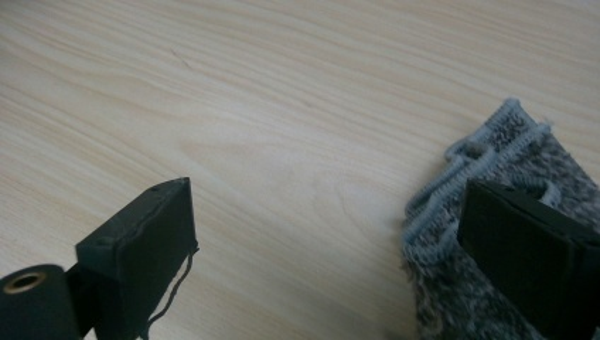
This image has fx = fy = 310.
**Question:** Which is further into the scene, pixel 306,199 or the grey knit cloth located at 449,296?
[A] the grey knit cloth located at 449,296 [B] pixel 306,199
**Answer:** [B] pixel 306,199

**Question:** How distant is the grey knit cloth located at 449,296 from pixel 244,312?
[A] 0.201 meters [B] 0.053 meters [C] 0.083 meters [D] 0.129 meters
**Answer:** [C] 0.083 meters

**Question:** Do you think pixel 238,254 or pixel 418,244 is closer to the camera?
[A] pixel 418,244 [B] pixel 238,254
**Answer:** [A] pixel 418,244

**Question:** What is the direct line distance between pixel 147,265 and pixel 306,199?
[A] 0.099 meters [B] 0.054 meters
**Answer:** [A] 0.099 meters

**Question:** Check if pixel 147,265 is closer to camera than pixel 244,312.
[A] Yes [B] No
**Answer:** [A] Yes

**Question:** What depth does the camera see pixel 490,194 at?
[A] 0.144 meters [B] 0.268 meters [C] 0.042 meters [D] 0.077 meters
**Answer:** [D] 0.077 meters

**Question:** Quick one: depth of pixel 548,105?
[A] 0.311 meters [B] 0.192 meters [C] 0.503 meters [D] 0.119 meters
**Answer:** [B] 0.192 meters

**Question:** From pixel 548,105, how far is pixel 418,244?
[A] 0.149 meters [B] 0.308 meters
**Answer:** [A] 0.149 meters

